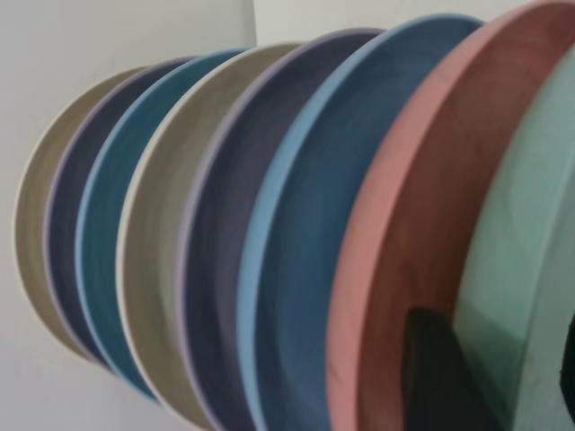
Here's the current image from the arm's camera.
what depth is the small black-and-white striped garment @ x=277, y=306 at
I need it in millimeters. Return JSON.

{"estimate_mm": null}

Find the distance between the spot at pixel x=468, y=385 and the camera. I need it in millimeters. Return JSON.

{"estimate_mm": 94}

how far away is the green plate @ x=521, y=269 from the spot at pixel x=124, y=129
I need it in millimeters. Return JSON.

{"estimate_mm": 183}

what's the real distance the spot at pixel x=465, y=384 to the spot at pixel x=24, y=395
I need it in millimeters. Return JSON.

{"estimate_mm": 324}

